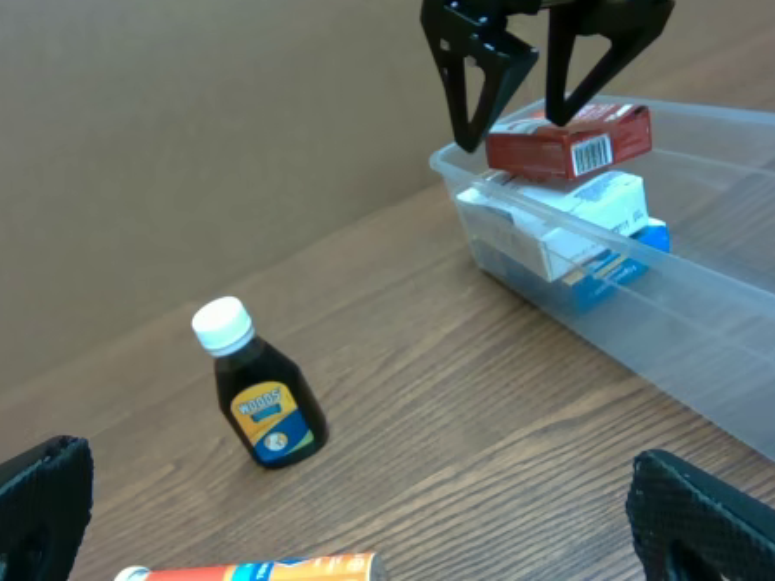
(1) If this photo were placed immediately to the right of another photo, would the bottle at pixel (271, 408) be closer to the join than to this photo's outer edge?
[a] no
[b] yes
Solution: [b] yes
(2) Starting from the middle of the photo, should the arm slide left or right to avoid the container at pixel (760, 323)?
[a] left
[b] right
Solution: [a] left
